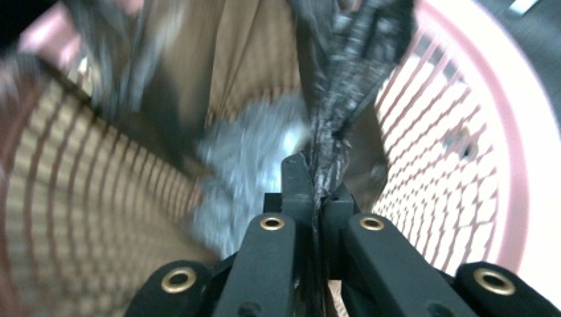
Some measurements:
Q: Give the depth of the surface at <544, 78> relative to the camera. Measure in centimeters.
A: 118.6
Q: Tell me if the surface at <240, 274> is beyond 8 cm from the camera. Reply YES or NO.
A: NO.
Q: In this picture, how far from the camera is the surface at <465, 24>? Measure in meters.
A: 0.149
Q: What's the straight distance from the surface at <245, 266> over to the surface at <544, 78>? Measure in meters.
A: 1.618
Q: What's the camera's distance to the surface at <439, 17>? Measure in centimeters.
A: 15.8
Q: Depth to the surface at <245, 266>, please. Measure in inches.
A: 2.3
